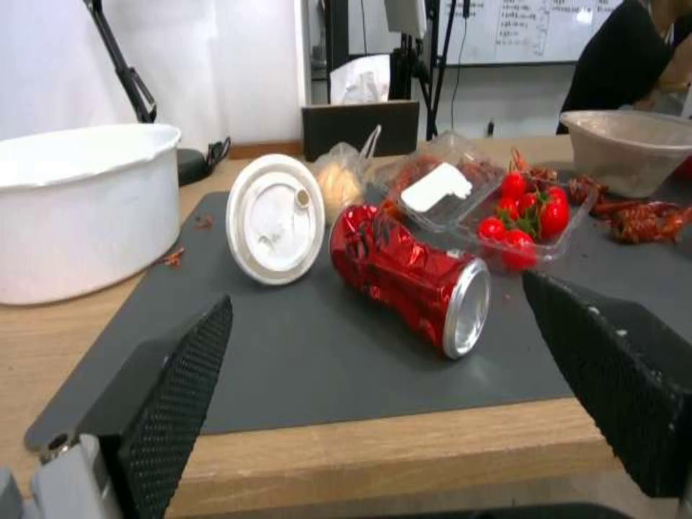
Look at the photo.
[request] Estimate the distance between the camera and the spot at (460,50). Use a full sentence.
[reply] The image puts the spot at (460,50) at a depth of 251 cm.
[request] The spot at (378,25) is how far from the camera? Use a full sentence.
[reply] From the viewpoint of this photo, the spot at (378,25) is 244 cm away.
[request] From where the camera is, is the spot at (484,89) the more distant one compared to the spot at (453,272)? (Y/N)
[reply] Y.
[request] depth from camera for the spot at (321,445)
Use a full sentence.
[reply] The range from the camera to the spot at (321,445) is 20 cm.
